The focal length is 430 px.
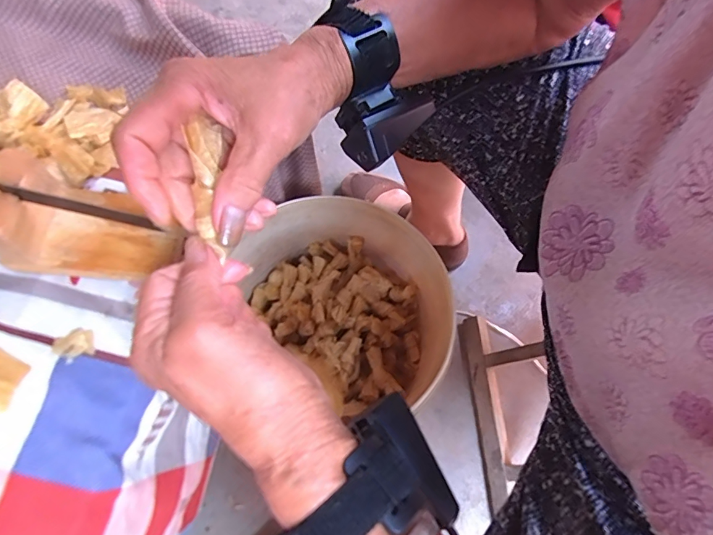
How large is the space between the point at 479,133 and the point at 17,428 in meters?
0.407

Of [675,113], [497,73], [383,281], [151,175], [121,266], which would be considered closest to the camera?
[675,113]

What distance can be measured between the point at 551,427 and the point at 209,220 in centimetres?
29.2

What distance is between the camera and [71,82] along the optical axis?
1.268ft

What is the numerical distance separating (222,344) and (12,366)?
198 millimetres

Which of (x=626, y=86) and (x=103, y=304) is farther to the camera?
(x=103, y=304)

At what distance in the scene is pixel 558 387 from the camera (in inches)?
12.40

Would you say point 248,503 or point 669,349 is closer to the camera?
point 669,349

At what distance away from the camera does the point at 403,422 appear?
237 millimetres

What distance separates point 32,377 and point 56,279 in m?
0.070

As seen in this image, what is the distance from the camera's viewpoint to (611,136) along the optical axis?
21.1 cm

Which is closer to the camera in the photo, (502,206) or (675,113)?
(675,113)

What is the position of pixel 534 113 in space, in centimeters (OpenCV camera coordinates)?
(14.7, -12.7, 35.1)

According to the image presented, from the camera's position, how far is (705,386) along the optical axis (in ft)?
0.497

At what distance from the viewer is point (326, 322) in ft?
1.785

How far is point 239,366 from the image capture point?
0.177 meters

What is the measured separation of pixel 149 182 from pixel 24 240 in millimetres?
133

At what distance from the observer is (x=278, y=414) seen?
178 millimetres

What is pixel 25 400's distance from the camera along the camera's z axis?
0.273 m

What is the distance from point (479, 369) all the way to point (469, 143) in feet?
1.283

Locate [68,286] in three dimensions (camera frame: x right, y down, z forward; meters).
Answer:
(-0.209, 0.014, 0.309)

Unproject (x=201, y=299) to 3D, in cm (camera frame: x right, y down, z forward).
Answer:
(-7.0, 1.4, 19.3)

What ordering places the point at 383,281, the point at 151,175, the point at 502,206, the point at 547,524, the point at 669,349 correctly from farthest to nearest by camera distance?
the point at 383,281, the point at 502,206, the point at 547,524, the point at 151,175, the point at 669,349
